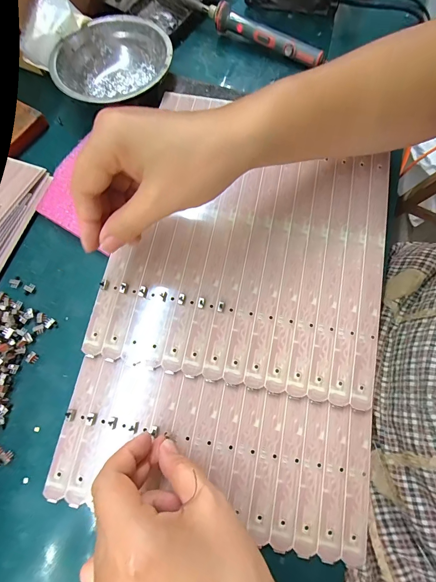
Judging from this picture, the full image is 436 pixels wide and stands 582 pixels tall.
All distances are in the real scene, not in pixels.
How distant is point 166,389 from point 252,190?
7.70 inches

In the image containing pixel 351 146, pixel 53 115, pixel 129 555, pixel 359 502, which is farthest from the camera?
pixel 53 115

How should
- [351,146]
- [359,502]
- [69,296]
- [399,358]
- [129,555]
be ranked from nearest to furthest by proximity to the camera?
[129,555]
[359,502]
[351,146]
[69,296]
[399,358]

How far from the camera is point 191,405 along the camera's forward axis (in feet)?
0.801

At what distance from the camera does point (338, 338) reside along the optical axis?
0.251m

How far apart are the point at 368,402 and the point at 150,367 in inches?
6.98

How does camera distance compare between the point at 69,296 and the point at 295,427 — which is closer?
the point at 295,427

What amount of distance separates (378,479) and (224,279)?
27.6 cm

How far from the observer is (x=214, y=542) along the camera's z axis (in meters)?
0.156

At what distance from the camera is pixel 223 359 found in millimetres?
250

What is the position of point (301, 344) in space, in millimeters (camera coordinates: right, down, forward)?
(70, 45, 250)

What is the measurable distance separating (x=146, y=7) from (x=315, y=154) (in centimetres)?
34.2

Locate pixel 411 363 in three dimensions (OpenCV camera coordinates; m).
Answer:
(0.196, 0.074, 0.300)

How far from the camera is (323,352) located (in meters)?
0.248

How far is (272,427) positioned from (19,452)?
202mm

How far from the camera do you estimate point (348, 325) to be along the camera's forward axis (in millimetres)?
253

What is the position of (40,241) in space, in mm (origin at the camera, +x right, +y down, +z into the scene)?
(-175, -49, 308)

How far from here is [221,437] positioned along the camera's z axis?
0.776 feet

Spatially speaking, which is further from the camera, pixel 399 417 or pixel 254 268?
pixel 399 417

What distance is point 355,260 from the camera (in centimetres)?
26.8

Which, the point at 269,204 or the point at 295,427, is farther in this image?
the point at 269,204

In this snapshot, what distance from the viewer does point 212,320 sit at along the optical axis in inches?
10.18

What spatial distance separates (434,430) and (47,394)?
1.110 ft
